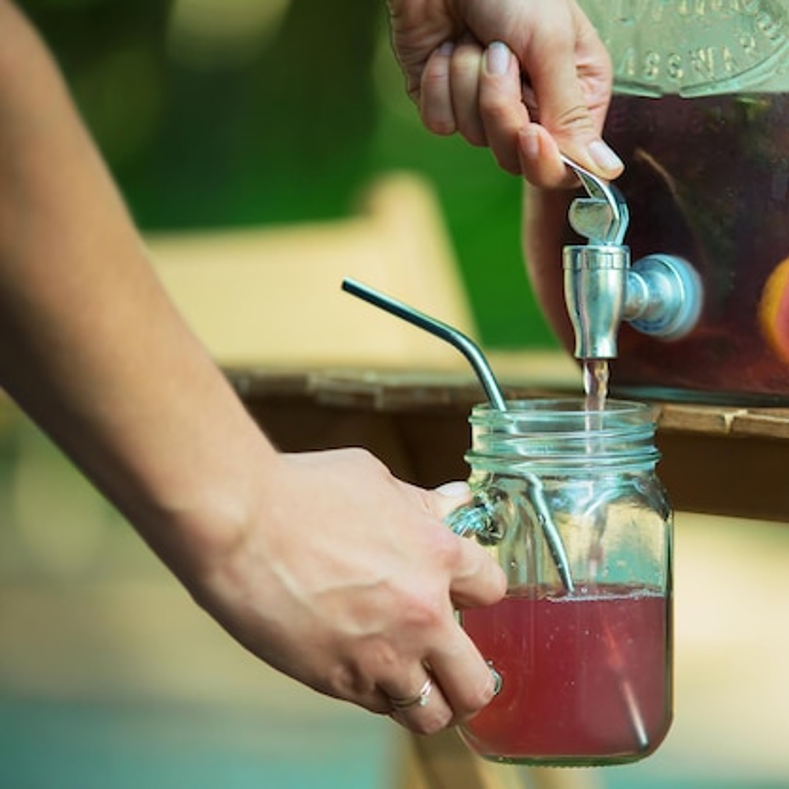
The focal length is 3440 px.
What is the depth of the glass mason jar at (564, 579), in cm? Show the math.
Opposite edges: (562, 399), (562, 765)
Real size ≈ 12.4 cm
Size in pixels = 765 − 399 = 366 px
Distance from the camera = focal length × real size ÷ size in pixels = 3440 × 12.4 ÷ 366 = 116.5 cm
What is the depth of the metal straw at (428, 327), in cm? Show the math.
Opposite edges: (344, 278), (506, 405)
Real size ≈ 7.1 cm
Size in pixels = √((506 − 344)² + (405 − 278)²) = 206 px
Distance from the camera = focal length × real size ÷ size in pixels = 3440 × 7.1 ÷ 206 = 118.6 cm
